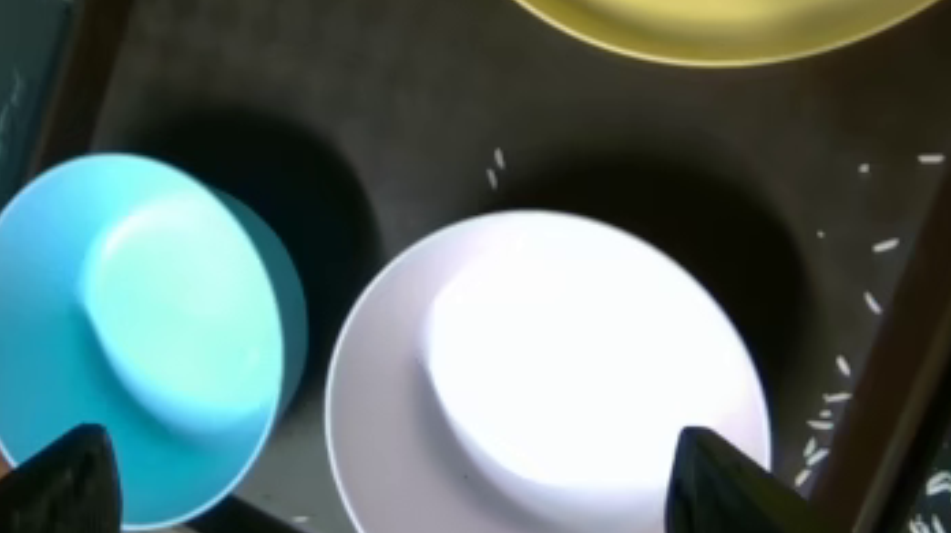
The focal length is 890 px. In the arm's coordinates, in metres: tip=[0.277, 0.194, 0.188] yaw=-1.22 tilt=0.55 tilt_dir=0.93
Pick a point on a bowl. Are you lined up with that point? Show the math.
Bowl: at (539, 348)
Spot straight below the gripper: (580, 310)
Offset right in the image ≈ -0.012 m
Offset up in the image ≈ -0.012 m
Image right, in the arm's axes = (cos(yaw), sin(yaw)) = (cos(-1.22), sin(-1.22)) = (0.344, -0.939)
Image up, in the arm's axes = (-sin(yaw), cos(yaw)) = (0.939, 0.344)
Move = offset right · image right + offset up · image up = -0.012 · (0.344, -0.939) + (-0.012) · (0.939, 0.344) = (-0.015, 0.007) m
New position = tip + move = (0.277, 0.194) + (-0.015, 0.007) = (0.262, 0.201) m
Length of the move = √((-0.015)² + 0.007²) = 0.017 m
Lined up (within 0.02 m)? 0.017 < 0.02, so yes
